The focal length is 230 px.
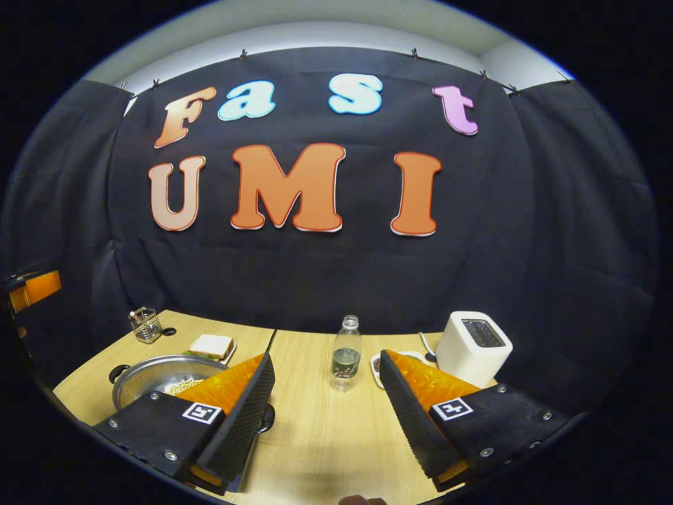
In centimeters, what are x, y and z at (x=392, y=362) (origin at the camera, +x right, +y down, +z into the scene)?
(3.6, 7.6, 12.1)

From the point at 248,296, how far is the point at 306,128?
0.665 m

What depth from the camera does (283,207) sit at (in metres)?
0.654

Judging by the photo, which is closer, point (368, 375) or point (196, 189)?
point (368, 375)

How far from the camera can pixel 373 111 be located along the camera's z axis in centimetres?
59.9

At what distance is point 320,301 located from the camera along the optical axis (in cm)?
73.9

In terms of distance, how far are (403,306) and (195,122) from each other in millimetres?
1116

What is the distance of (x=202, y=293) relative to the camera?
724 mm

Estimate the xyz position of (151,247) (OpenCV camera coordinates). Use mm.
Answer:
(-755, -28, 692)

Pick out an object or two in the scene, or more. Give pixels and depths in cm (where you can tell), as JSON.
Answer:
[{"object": "water bottle", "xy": [346, 358]}, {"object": "toaster", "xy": [473, 344], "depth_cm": 36.8}]

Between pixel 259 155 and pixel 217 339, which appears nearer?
pixel 217 339

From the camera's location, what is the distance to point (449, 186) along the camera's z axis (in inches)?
26.55

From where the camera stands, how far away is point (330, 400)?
388 mm

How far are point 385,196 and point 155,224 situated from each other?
34.43 inches

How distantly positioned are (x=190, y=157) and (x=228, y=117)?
0.707 feet

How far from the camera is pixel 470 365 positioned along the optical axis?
35.5 cm

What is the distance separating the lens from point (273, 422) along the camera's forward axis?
0.300 metres

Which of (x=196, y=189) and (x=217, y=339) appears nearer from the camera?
(x=217, y=339)
